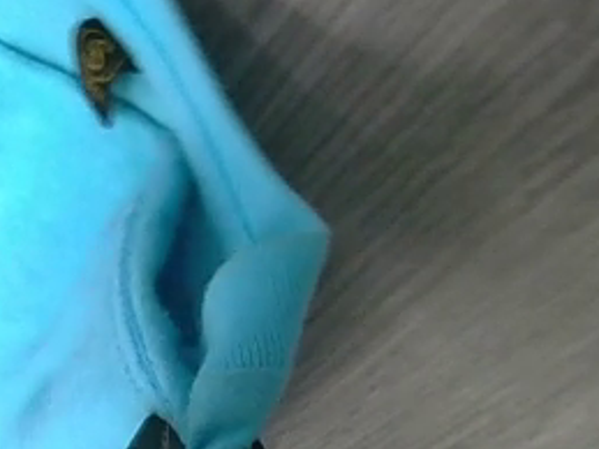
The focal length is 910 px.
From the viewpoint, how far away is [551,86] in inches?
6.40

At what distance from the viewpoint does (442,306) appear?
0.189 m

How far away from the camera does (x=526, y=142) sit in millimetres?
168

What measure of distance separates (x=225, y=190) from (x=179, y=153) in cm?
1.5

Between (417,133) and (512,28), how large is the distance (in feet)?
0.086

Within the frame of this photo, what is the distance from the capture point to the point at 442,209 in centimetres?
18.1

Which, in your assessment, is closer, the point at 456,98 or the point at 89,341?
the point at 456,98

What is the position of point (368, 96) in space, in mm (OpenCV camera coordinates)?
(13, -24, 179)

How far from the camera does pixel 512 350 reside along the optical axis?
18.6 centimetres

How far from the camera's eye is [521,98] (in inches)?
6.53

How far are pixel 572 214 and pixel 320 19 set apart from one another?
0.194 ft

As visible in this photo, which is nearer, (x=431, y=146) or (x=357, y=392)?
(x=431, y=146)

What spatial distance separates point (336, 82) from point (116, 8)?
0.157 feet

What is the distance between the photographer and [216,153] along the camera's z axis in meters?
0.185

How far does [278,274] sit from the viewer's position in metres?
0.164

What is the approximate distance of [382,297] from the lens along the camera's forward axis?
0.195 m

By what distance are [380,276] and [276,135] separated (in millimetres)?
37

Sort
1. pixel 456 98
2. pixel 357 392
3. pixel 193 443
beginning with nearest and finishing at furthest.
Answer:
pixel 193 443 < pixel 456 98 < pixel 357 392

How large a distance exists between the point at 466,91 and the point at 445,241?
3.0 centimetres

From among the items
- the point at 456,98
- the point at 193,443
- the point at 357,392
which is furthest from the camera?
the point at 357,392

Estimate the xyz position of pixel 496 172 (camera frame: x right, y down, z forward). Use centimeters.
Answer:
(3.6, -0.9, 17.3)

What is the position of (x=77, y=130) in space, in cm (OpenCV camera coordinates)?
(-5.1, -2.1, 20.6)

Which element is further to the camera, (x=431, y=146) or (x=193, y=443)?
(x=431, y=146)
